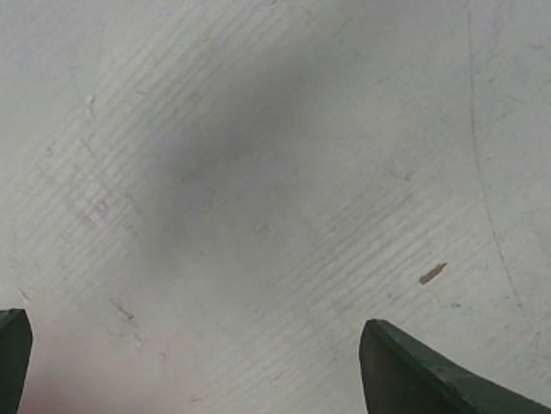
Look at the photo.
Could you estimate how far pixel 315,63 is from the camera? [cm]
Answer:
24.3 cm.
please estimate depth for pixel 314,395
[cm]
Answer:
26.7 cm.
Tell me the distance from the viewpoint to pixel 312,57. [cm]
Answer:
24.2 cm.
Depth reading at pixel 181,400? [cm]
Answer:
26.6 cm.
